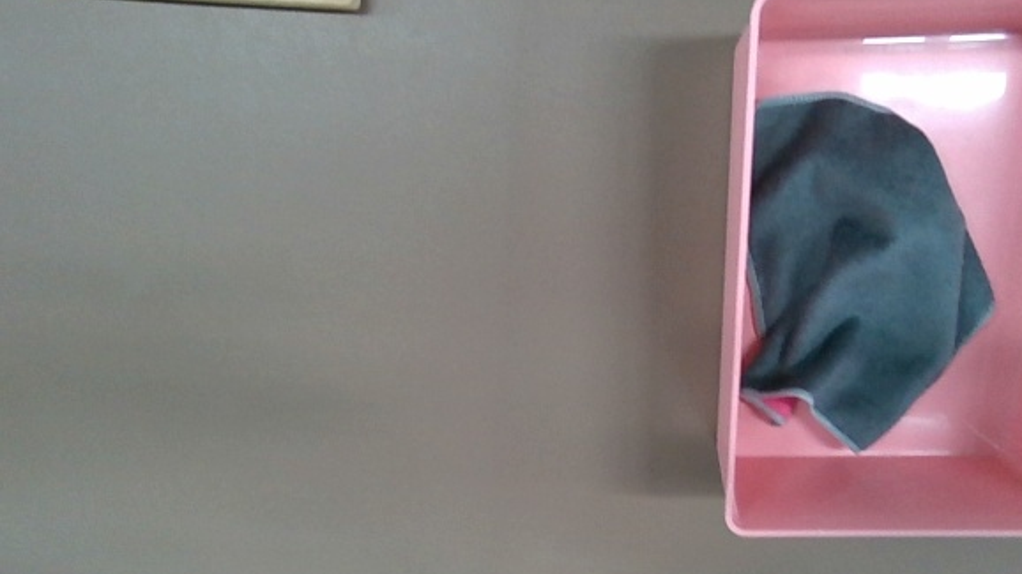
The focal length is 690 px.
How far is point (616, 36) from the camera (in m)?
0.45
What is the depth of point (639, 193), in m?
0.48
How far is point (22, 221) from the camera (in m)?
0.51
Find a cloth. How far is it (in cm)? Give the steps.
Pixel: (870, 287)
Endpoints: (861, 449), (879, 107)
Apparent size = sqrt((879 - 861)^2 + (449 - 107)^2) = 342 px
Physical size ≈ 23.9 cm
Distance = focal length * physical size / apparent size = 690 * 23.9 / 342 = 48.2 cm
